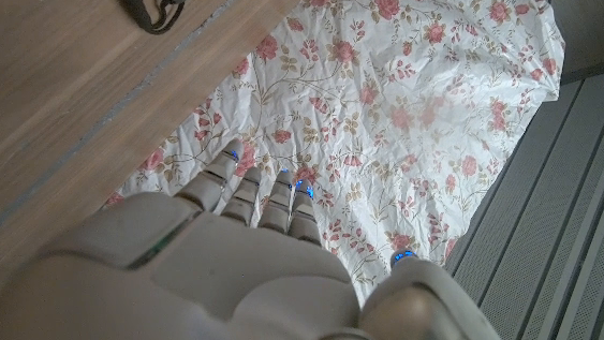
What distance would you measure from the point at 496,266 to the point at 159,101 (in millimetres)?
1816

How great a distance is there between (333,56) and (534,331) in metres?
1.53

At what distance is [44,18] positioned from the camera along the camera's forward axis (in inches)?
5.93

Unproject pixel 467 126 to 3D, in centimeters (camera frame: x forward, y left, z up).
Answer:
(78.2, -53.4, 13.1)

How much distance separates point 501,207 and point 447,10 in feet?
4.44

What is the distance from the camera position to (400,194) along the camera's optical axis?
2.313 feet

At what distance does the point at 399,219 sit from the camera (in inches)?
27.83

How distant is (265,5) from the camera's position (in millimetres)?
453

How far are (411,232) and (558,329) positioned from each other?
3.557 ft

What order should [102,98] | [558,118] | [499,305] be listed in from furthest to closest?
[558,118], [499,305], [102,98]

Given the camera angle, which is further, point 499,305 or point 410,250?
point 499,305

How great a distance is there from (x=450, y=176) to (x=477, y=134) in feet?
0.57

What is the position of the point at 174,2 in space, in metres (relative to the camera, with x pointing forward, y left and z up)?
(0.214, 0.114, 0.137)

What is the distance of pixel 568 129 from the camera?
5.236 feet

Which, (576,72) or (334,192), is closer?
(334,192)

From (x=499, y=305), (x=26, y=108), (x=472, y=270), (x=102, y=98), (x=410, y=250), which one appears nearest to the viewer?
(x=26, y=108)

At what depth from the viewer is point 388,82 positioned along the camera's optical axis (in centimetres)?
67.8

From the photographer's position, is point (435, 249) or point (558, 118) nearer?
point (435, 249)

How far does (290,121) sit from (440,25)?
55.6cm

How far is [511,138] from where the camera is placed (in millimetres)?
869

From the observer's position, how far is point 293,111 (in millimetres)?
617

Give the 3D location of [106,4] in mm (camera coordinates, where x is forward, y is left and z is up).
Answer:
(179, 145, 113)

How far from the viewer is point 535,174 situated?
1555 mm
